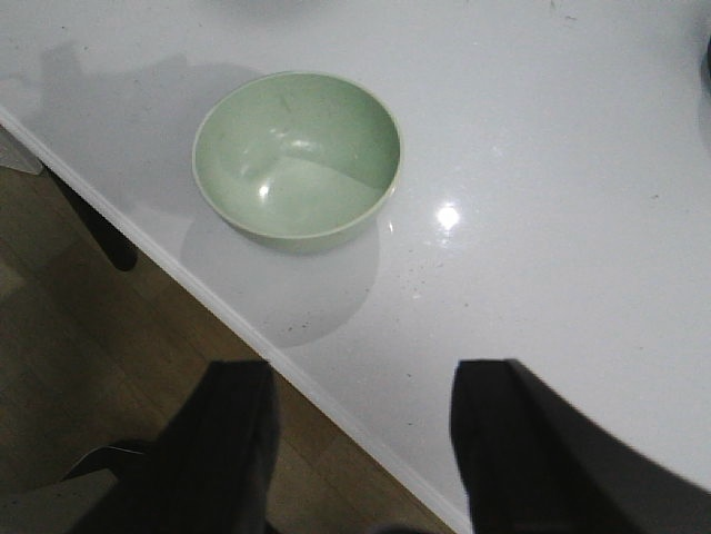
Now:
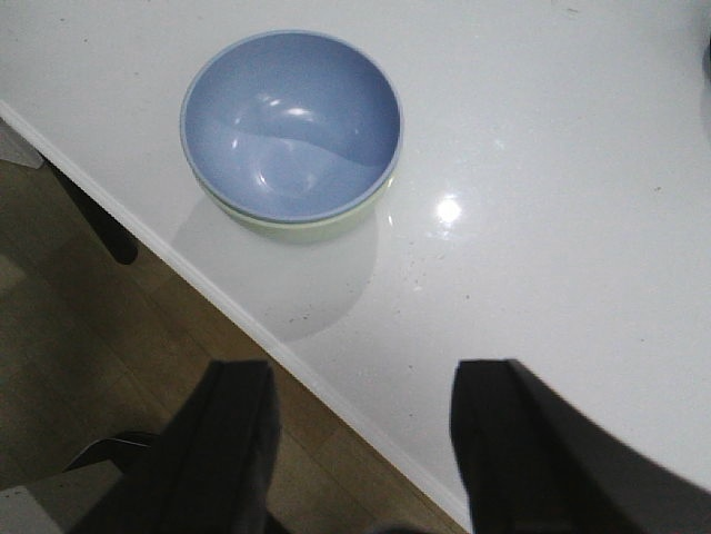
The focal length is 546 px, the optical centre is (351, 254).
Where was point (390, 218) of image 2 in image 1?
[391, 226]
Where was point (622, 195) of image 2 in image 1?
[621, 203]
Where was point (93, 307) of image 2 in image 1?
[92, 314]
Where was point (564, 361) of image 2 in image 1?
[564, 369]
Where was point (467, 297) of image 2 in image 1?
[466, 305]
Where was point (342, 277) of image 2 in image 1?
[341, 285]
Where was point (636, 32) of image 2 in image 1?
[633, 41]
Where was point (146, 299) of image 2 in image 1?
[145, 306]
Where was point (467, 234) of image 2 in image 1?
[466, 242]
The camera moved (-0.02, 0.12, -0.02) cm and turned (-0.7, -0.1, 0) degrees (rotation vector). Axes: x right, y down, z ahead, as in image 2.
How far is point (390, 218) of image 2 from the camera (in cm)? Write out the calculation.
Same point in image 1: (391, 226)
Lens distortion: small
With the camera's turn undone = (391, 226) rotated by (0.7, 0.1, 0) degrees = (392, 219)
Shift in x = 392 - 390 = 2 px, too small to triangulate
Depth by eye ≈ 38.7 cm
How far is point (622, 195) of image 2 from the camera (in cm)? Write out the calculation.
Same point in image 1: (621, 203)
Lens distortion: small
With the camera's turn undone = (621, 203) rotated by (0.7, 0.1, 0) degrees = (623, 196)
Shift in x = 623 - 622 = 1 px, too small to triangulate
Depth by eye ≈ 39.8 cm
